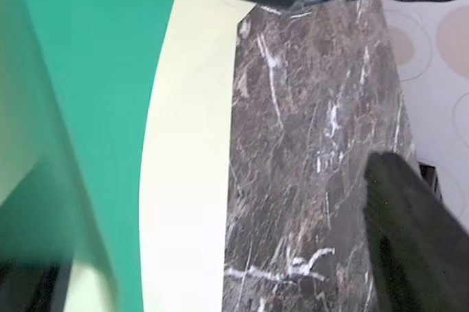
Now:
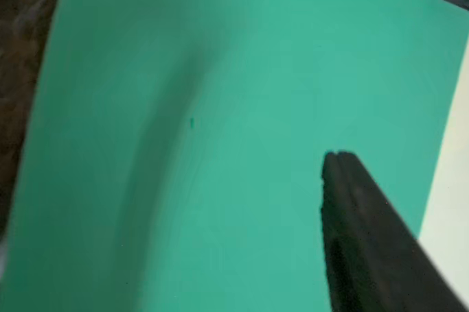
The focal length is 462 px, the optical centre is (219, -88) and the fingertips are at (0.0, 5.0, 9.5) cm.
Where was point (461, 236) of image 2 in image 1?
[186, 154]
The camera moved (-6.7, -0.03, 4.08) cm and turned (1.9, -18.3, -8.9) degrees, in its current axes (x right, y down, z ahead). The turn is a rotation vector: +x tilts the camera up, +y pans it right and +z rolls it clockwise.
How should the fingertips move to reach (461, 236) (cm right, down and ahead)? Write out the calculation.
In image 1: (186, 154)
Lens distortion: small
Corrected for the turn = (186, 154) rotated by (-1.9, 18.3, 8.9) degrees = (296, 181)
Disparity in x = 296 - 461 = -165 px
Pixels from centre = 296 - 219 = 77 px
Depth = (focal length * move right - pixels from centre * move ahead) / disparity = (462 * (-6.7) - 77 * 4.08) / (-165) = (-3095.4 - 314.16) / (-165) = -3409.56 / (-165) = 20.7 cm
Right of the camera: about 10.9 cm
Down from the camera: about 13.6 cm
From the fingertips = (right, down, depth) - fingertips = (10.9, 13.6, 20.7) - (0.0, 5.0, 9.5) = (10.9, 8.6, 11.2) cm
Would the fingertips close on that exact spot? no
